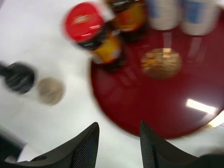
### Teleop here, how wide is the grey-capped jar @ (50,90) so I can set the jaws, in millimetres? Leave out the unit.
58

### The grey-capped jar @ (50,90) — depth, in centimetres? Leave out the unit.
38.2

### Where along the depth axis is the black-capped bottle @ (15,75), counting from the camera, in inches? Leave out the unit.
11.9

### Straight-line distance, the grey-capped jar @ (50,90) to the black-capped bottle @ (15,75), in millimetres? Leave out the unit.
88

